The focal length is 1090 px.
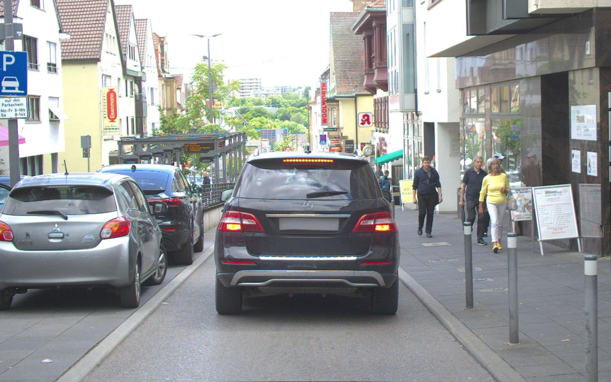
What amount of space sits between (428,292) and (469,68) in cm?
1609

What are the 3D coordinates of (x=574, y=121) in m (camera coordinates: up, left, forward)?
(1.19, -4.94, 19.83)

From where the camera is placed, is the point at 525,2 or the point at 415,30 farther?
the point at 415,30

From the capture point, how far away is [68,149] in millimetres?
54314

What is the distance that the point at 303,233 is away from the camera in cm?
1070

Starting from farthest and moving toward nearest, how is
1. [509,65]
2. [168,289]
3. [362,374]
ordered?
[509,65] → [168,289] → [362,374]

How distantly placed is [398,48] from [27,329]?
3402 cm

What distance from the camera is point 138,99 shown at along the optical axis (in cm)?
7971

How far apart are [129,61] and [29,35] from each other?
91.7 ft

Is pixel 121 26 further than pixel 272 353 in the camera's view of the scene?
Yes

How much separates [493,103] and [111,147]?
44282 millimetres

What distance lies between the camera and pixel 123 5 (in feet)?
240

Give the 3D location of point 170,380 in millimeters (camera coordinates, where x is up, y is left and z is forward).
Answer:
(-1413, 980, 8039)

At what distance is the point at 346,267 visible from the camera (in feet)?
34.4

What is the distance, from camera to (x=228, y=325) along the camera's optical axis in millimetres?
10911

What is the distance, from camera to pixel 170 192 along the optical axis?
55.5 ft

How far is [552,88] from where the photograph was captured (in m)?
19.8

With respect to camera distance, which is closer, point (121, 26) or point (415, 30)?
point (415, 30)

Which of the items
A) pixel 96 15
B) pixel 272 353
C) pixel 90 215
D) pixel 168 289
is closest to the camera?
pixel 272 353

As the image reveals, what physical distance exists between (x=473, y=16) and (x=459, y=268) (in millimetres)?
7972

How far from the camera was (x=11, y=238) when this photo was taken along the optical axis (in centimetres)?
1138

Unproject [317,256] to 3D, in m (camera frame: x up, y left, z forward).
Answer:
(-0.67, -0.13, 10.61)

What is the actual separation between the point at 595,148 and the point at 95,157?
5356cm
